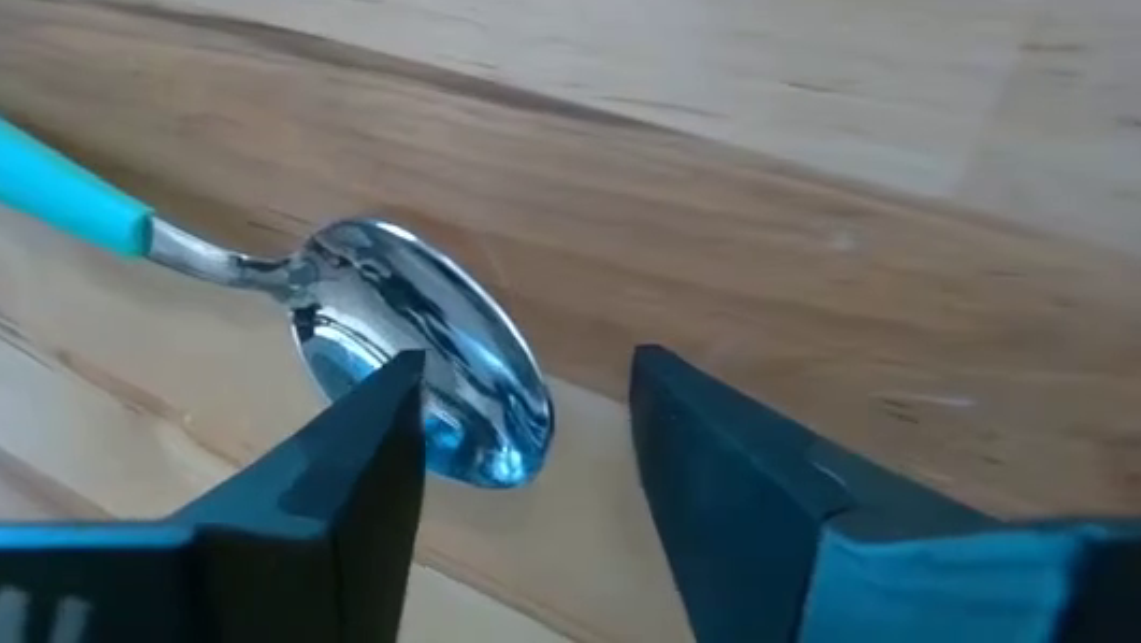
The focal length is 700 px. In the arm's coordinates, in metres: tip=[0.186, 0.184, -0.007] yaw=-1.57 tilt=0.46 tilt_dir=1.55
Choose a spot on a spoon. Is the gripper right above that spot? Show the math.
Spoon: at (381, 299)
Going straight down, the gripper lands at: (547, 369)
Error right in the picture: about -0.028 m
Error up in the picture: about 0.008 m
Picture right, in the arm's axes = (cos(yaw), sin(yaw)) = (cos(-1.57), sin(-1.57)) = (0.001, -1.000)
Picture up, in the arm's axes = (-sin(yaw), cos(yaw)) = (1.000, 0.001)
Move = error right * picture right + error up * picture up = -0.028 * (0.001, -1.000) + 0.008 * (1.000, 0.001) = (0.008, 0.028) m
New position = tip + move = (0.186, 0.184) + (0.008, 0.028) = (0.194, 0.212) m
Length of the move = sqrt(0.008^2 + 0.028^2) = 0.029 m
Lined up (within 0.02 m)? 0.029 >= 0.02, so no
